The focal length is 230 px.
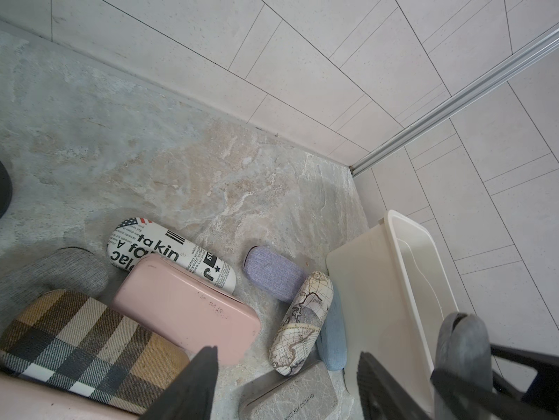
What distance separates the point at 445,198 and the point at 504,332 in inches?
12.64

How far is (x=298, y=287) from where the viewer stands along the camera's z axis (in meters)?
0.399

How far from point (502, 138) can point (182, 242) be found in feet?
2.407

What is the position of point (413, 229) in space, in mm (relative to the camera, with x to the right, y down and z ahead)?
(288, 41, 488)

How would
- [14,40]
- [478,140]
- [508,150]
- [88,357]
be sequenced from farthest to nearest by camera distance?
1. [478,140]
2. [508,150]
3. [14,40]
4. [88,357]

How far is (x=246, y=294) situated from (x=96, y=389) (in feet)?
0.644

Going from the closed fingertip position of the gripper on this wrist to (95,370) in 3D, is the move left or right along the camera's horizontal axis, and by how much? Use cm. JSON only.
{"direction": "left", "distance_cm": 15.6}

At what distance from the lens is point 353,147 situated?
0.733 m

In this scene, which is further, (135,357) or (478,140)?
(478,140)

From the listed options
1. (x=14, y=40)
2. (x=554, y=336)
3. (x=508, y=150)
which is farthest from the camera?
(x=508, y=150)

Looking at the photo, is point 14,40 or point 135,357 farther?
point 14,40

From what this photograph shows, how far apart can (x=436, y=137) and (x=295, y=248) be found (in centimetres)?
53.0

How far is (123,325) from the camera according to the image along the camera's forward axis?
0.715 ft

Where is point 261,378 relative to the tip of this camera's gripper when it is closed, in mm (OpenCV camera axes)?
(-30, 171, 234)

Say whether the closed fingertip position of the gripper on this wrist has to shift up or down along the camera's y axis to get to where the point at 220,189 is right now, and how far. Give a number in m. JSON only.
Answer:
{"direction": "up", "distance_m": 0.087}

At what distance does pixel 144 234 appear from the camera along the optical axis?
27.8 cm

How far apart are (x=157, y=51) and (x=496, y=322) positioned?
2.839ft

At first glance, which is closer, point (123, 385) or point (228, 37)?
point (123, 385)

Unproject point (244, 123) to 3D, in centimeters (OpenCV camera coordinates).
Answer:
(-7.6, -17.6, 52.5)

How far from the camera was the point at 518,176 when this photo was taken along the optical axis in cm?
51.8

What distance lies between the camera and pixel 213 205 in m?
0.390

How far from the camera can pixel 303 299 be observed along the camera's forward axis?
0.365 meters

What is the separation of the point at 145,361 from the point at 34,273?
0.120 metres

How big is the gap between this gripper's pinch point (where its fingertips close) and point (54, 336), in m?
0.201

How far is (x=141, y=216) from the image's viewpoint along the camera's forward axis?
12.41 inches

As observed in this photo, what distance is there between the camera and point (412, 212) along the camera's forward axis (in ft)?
2.259

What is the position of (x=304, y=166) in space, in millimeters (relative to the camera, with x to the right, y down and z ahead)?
(66, -104, 613)
